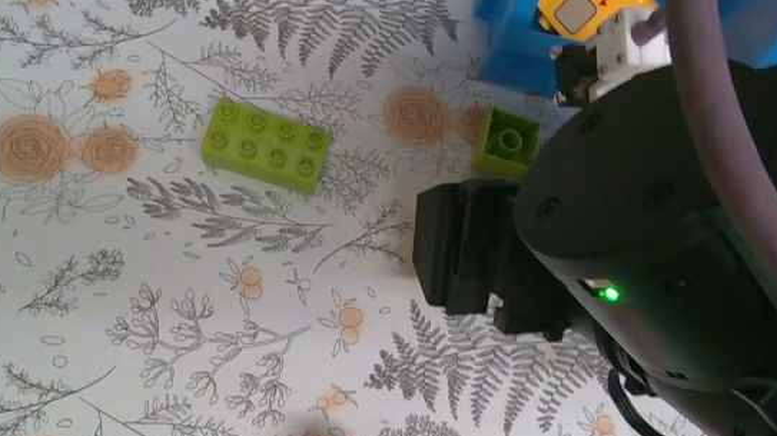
1. Does the left side of the frame lie nearer to the flat green brick at pixel (264,145) than the right side does?
A. yes B. no
A.
2. If the upside-down green square brick at pixel (507,142) got shoved toward the flat green brick at pixel (264,145), would it move to the right from the camera's view?
A. yes B. no
B.
